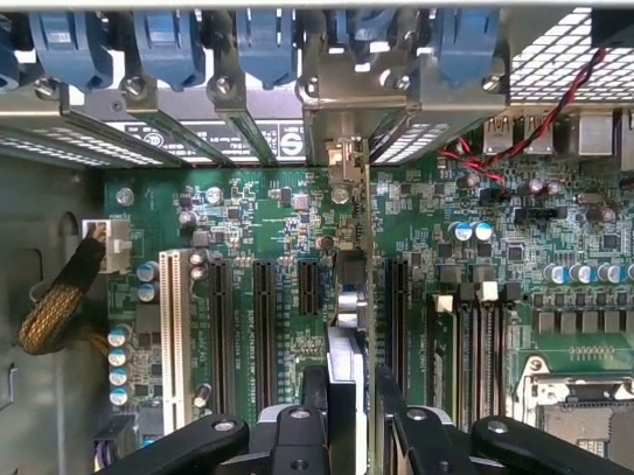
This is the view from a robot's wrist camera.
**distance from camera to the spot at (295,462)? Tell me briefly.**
Looks like 3.4 in.

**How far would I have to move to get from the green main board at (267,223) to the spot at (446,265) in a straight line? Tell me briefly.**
Estimated: 3.4 in.

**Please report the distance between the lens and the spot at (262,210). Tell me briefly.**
Close to 8.5 in.

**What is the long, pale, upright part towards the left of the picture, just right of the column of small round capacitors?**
A cream-coloured expansion slot

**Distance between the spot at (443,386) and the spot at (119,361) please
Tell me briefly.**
About 6.0 in, straight-line.

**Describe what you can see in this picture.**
A black gripper reaches into an open metal computer case and is at an upright card on a green motherboard, with expansion slots around it and blue clips along the top.

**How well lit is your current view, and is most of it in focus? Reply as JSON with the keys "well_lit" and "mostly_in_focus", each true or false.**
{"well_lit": true, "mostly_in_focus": true}

